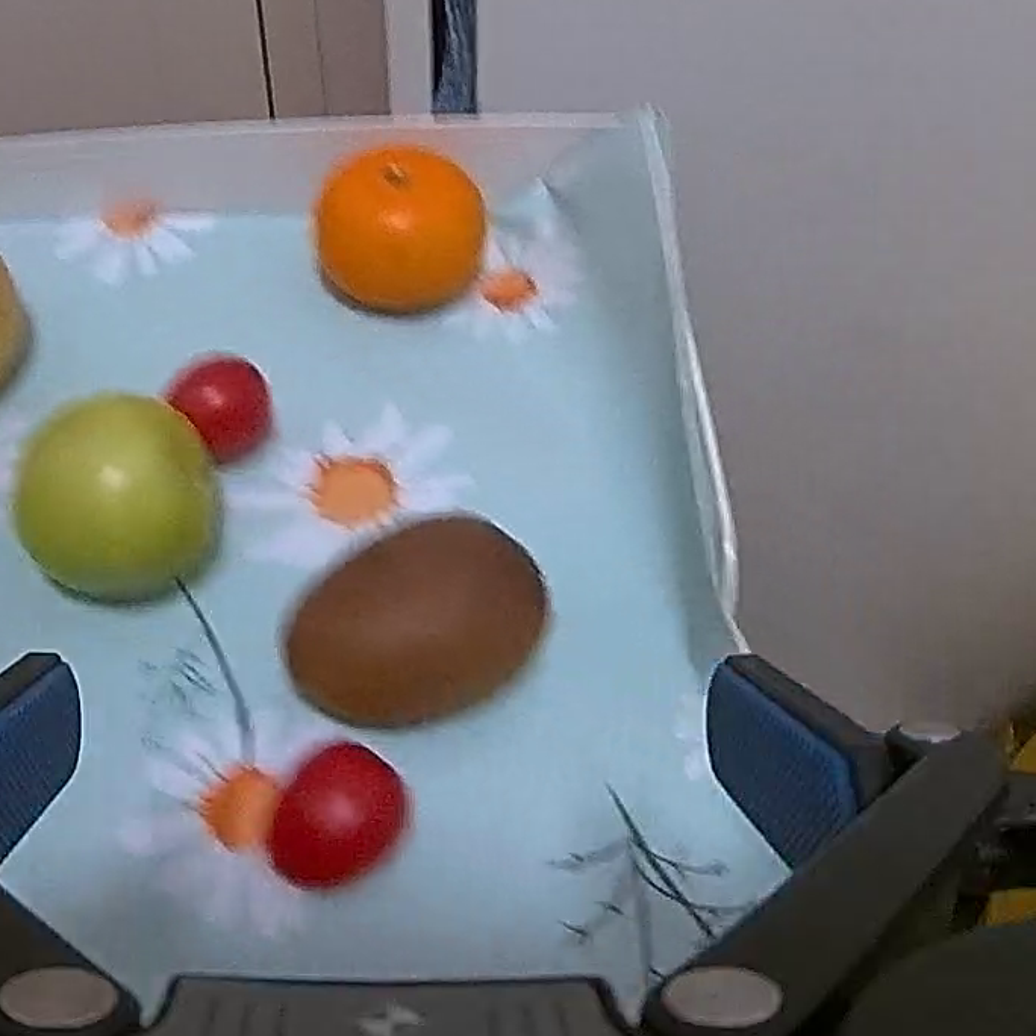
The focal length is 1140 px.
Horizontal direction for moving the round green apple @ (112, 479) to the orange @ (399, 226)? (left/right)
right
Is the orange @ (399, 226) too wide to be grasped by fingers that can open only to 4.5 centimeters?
yes
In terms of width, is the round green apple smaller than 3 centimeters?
no
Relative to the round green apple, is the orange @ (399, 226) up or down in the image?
up
